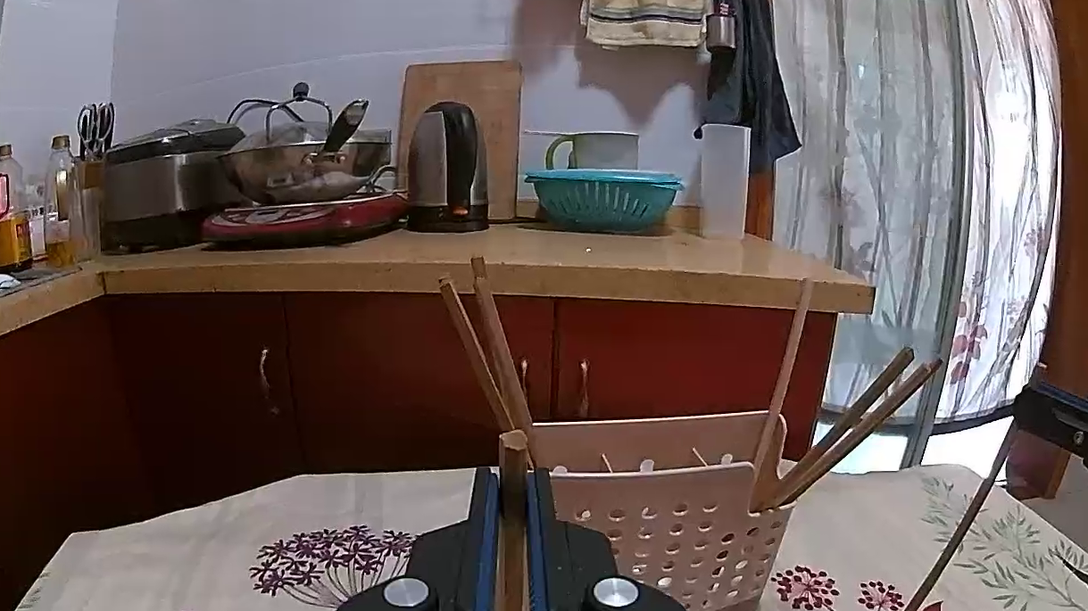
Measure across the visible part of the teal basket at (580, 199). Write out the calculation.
Physical size ≈ 23.6 cm
Edge pixels: (538, 199), (672, 202)
Apparent size = √((672 - 538)² + (202 - 199)²) = 134 px
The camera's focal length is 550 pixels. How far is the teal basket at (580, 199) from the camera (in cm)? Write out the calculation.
Depth = focal length × physical size / apparent size = 550 × 23.6 / 134 = 96.9 cm
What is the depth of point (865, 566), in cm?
37.7
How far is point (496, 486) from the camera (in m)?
0.117
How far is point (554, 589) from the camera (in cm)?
8.3
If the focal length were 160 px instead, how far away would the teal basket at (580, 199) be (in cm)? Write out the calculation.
Depth = focal length × physical size / apparent size = 160 × 23.6 / 134 = 28.2 cm
